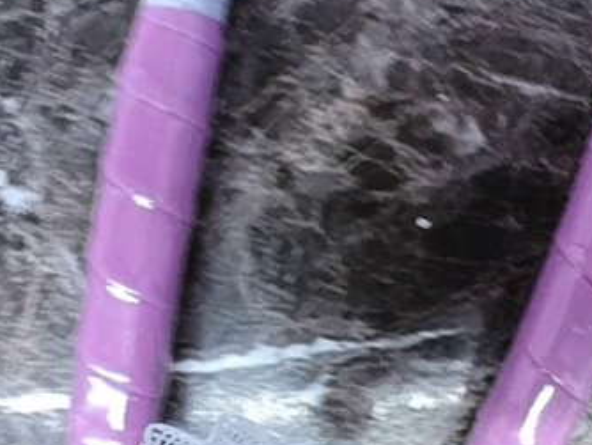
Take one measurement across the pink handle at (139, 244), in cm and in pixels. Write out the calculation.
Actual span ≈ 2.7 cm
Opposite edges: (90, 236), (186, 253)
Span in pixels = √((186 − 90)² + (253 − 236)²) = 97 px
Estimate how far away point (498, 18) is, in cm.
16.7
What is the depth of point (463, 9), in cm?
16.8
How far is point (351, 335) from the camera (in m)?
0.173
